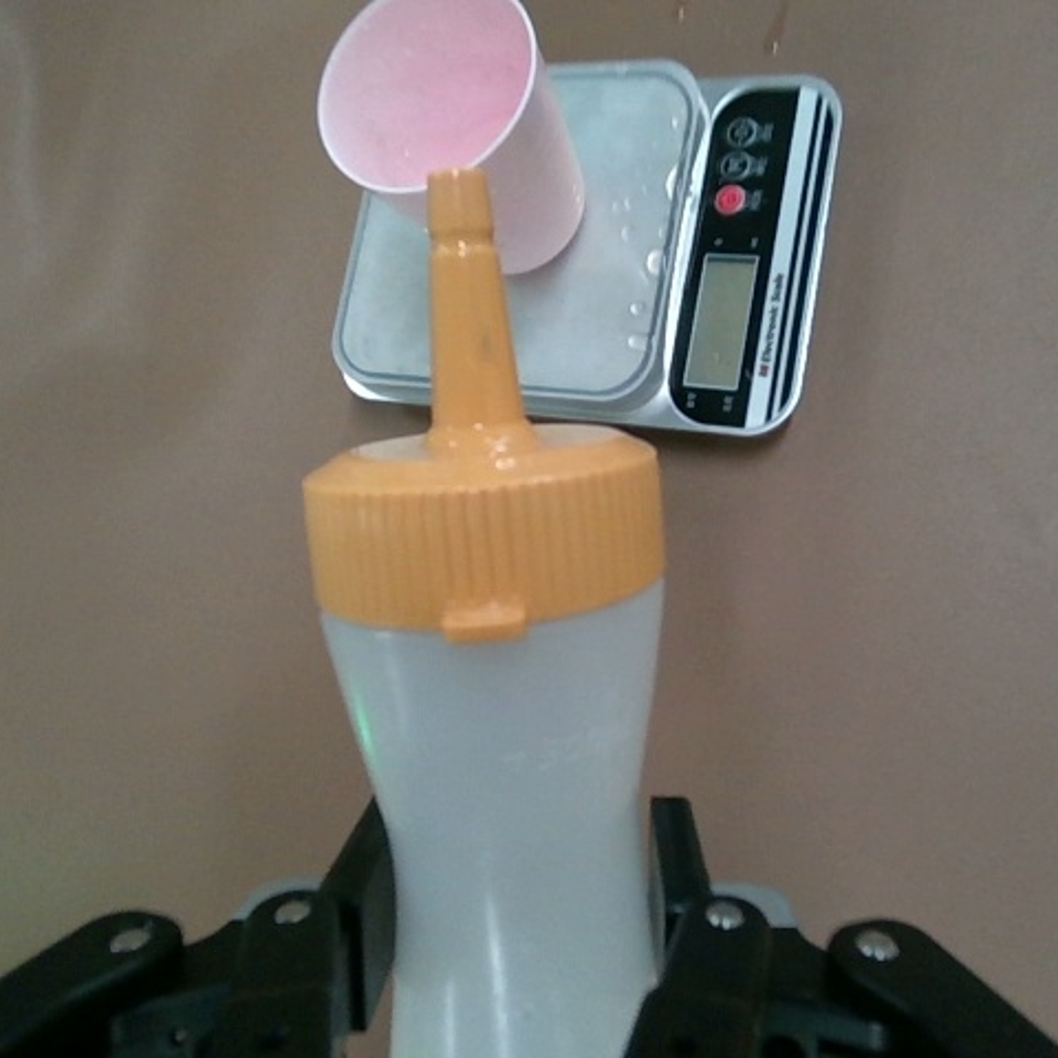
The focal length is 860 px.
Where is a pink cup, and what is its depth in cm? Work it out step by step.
Location: (450, 122)
Edges: (344, 172), (557, 99)
Apparent size = sqrt((557 - 344)^2 + (172 - 99)^2) = 225 px
Real size ≈ 7.3 cm
Depth = focal length * real size / apparent size = 860 * 7.3 / 225 = 27.9 cm
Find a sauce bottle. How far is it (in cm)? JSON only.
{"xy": [508, 728], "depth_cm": 10.9}
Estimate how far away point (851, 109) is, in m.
0.35
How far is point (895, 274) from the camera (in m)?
0.34
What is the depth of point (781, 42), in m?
0.37
